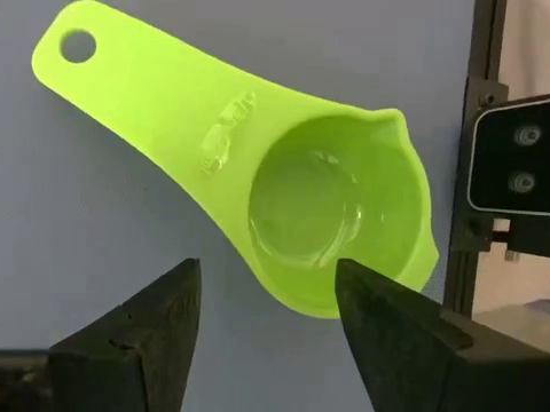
**Along the approach axis only, how far from the fingertips to the lime green measuring cup? Roughly is fine.**
3 cm

**which direction should the robot hand go, and how much, to face the lime green measuring cup straight on
Roughly is fine.**
1 cm right, 3 cm up

